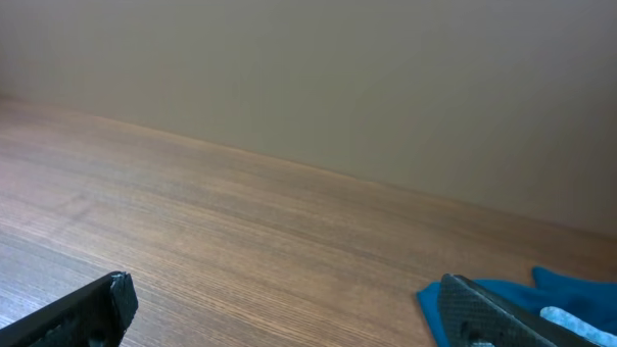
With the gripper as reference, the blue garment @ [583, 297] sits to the right.
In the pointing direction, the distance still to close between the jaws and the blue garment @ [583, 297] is 20.7 cm.
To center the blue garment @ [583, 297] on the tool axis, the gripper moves 33.3 cm to the right and 21.5 cm down.
